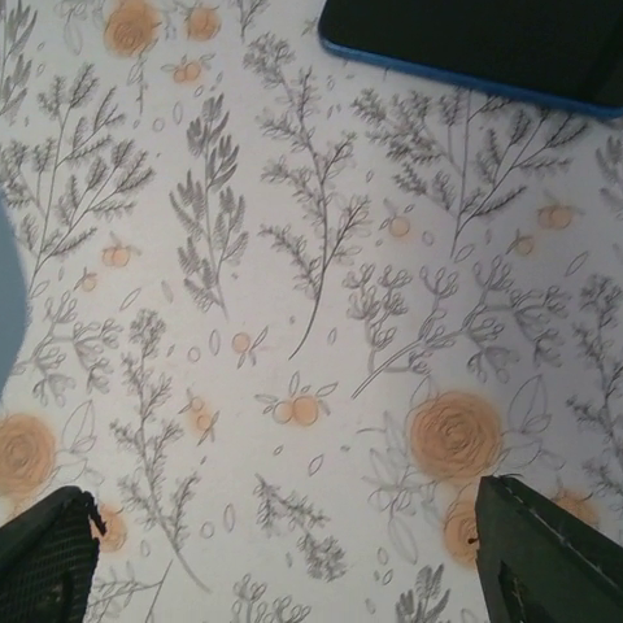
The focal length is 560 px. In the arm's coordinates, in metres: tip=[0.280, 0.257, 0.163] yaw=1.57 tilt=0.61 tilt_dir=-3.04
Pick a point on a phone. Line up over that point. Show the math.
Phone: pixel (549, 52)
Going straight down, the gripper lands at: (321, 449)
Error right in the image ≈ 0.105 m
Error up in the image ≈ 0.174 m
Image right, in the arm's axes = (cos(yaw), sin(yaw)) = (cos(1.57), sin(1.57)) = (0.001, 1.000)
Image up, in the arm's axes = (-sin(yaw), cos(yaw)) = (-1.000, 0.001)
Move = error right · image right + error up · image up = 0.105 · (0.001, 1.000) + 0.174 · (-1.000, 0.001) = (-0.174, 0.105) m
Goal = tip + move = (0.280, 0.257) + (-0.174, 0.105) = (0.106, 0.362) m
Length of the move = √((-0.174)² + 0.105²) = 0.203 m
Lined up before the move (within 0.02 m)? 0.203 ≥ 0.02, so no
